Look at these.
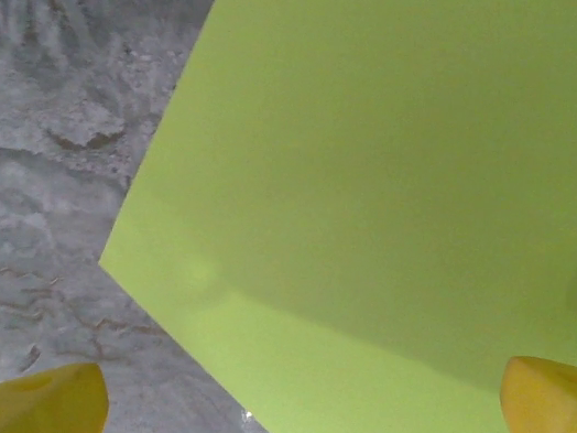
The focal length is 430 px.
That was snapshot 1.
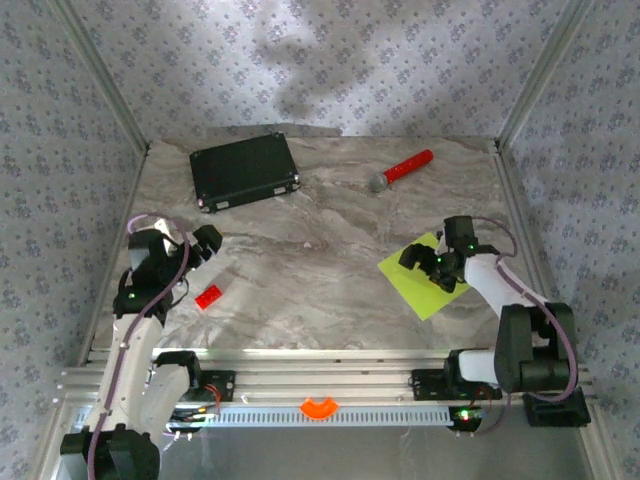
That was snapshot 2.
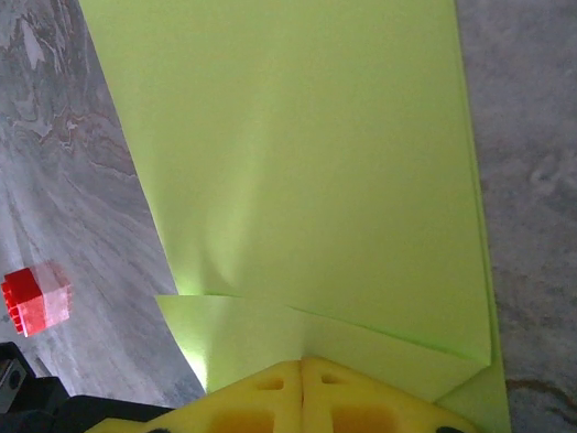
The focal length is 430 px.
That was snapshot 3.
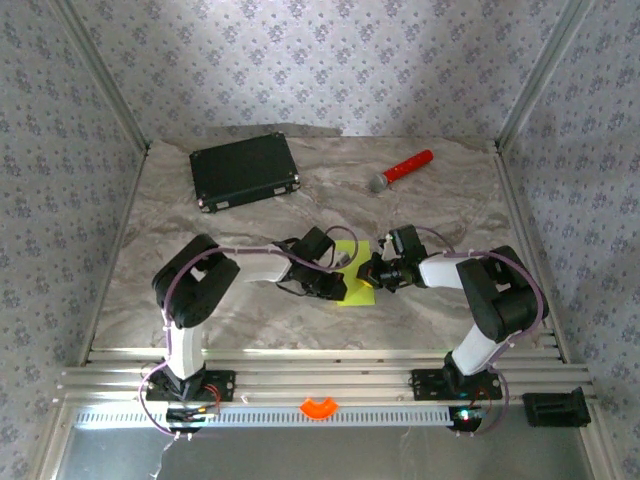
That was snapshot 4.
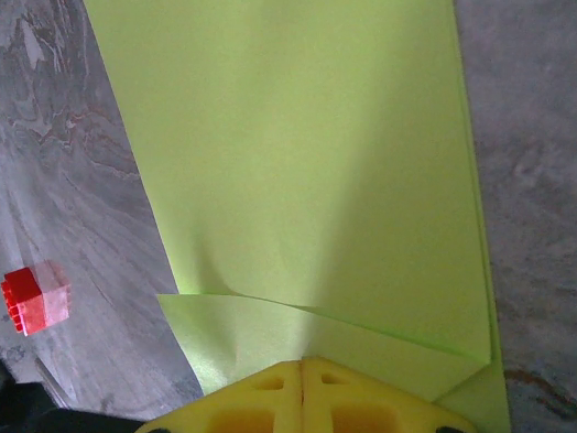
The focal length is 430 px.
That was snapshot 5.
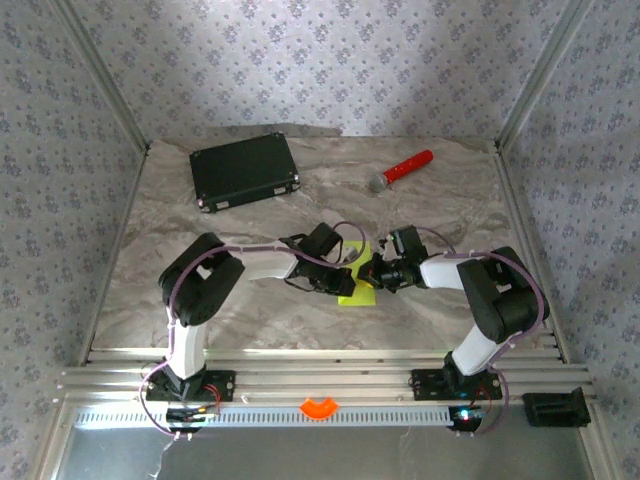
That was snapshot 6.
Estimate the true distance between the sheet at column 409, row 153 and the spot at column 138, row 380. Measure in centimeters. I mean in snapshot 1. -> 14.1
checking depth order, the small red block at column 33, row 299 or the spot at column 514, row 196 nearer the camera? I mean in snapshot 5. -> spot at column 514, row 196
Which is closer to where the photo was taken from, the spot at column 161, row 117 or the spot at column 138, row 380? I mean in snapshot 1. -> spot at column 161, row 117
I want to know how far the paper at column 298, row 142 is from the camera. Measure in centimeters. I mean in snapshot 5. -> 7.5
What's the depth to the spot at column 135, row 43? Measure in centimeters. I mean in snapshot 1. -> 13.9
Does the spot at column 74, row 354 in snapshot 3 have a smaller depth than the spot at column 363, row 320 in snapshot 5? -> No.
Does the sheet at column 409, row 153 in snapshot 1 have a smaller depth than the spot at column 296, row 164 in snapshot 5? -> No.
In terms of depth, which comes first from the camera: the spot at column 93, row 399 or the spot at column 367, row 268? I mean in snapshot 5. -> spot at column 367, row 268
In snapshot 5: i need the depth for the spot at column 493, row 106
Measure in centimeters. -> 4.8
